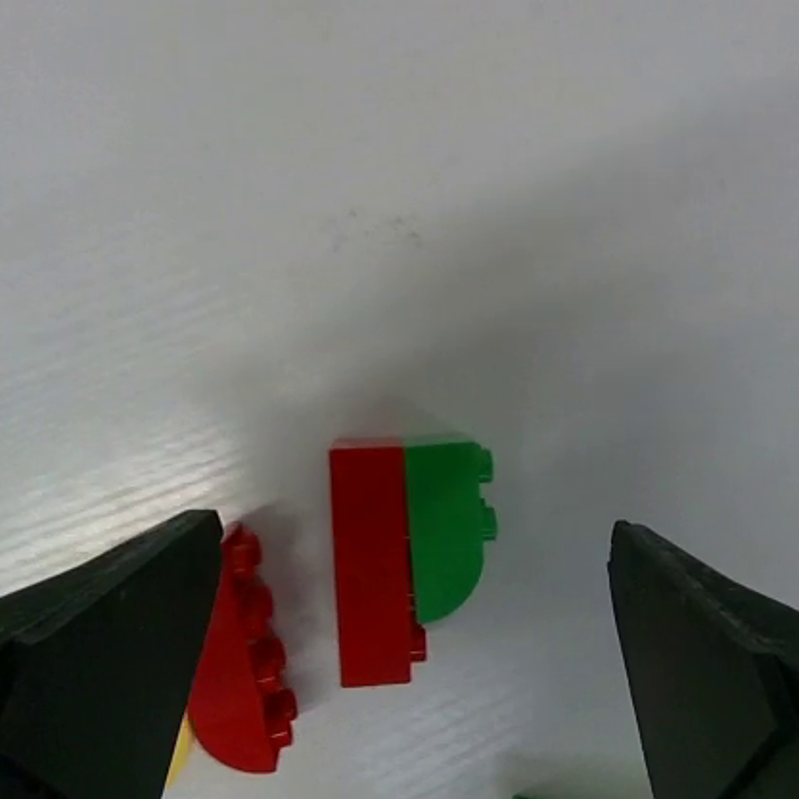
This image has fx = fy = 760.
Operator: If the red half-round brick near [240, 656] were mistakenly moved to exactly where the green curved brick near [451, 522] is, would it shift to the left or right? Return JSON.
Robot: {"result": "right"}
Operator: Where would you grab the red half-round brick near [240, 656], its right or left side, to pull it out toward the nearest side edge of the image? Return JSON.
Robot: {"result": "left"}
